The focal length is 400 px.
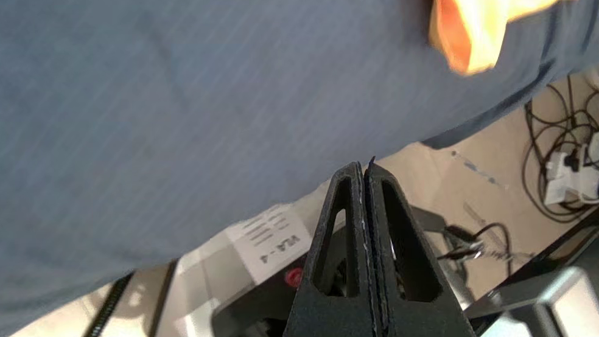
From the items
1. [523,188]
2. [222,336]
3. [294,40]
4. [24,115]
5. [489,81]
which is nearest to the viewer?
[24,115]

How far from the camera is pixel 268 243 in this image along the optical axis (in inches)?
21.74

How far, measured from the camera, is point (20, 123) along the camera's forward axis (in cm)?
18.2

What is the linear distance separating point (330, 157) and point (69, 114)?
14.9cm

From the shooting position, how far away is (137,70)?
0.198 meters

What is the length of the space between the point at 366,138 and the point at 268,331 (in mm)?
424

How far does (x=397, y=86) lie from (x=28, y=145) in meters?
0.210

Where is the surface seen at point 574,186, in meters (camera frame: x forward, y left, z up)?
(1.065, -0.784, -0.051)

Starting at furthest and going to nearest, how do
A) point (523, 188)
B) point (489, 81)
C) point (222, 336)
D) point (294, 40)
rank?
point (523, 188) > point (222, 336) > point (489, 81) > point (294, 40)

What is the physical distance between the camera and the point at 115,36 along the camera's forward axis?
0.636ft

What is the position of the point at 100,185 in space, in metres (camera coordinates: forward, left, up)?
(0.202, 0.097, -0.009)

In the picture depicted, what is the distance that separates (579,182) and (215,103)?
3.955 ft

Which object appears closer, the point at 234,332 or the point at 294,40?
the point at 294,40

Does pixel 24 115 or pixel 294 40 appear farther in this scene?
pixel 294 40

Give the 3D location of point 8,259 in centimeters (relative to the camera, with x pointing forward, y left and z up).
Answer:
(19.4, 13.7, -4.3)

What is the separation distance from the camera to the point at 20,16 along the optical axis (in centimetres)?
18.0

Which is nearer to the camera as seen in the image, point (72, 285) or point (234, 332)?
point (72, 285)

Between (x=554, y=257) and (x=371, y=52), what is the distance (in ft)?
0.963

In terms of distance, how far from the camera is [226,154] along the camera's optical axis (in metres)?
0.227

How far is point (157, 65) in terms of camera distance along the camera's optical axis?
20.1 centimetres

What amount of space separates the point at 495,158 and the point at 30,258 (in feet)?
3.427

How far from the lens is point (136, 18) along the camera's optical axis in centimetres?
19.7

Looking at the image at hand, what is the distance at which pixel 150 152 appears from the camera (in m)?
0.208
